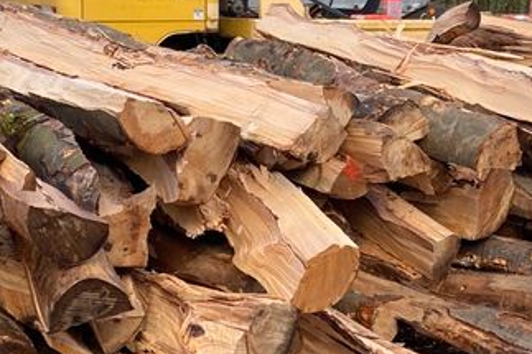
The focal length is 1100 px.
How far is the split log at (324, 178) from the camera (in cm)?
504.3
